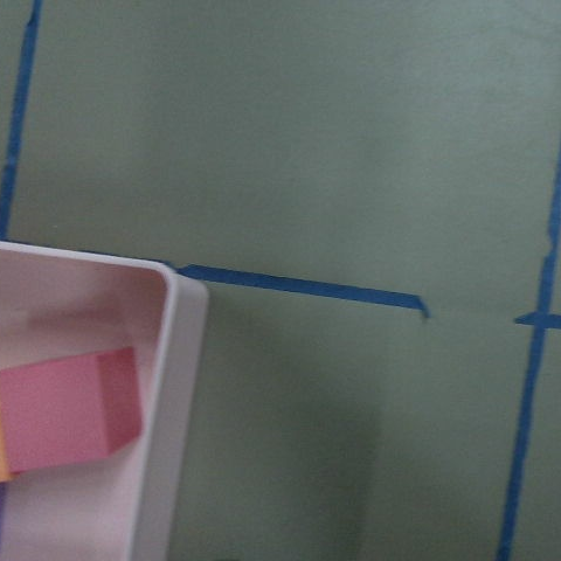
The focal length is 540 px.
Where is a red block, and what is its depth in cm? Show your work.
Location: (70, 410)
Opposite edges: (63, 357), (79, 461)
Apparent size = √((79 - 63)² + (461 - 357)²) = 105 px
Real size ≈ 6.3 cm
Distance = focal length × real size / apparent size = 540 × 6.3 / 105 = 32.4 cm
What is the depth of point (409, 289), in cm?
39.0
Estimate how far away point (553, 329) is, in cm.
39.0
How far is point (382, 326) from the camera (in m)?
0.389
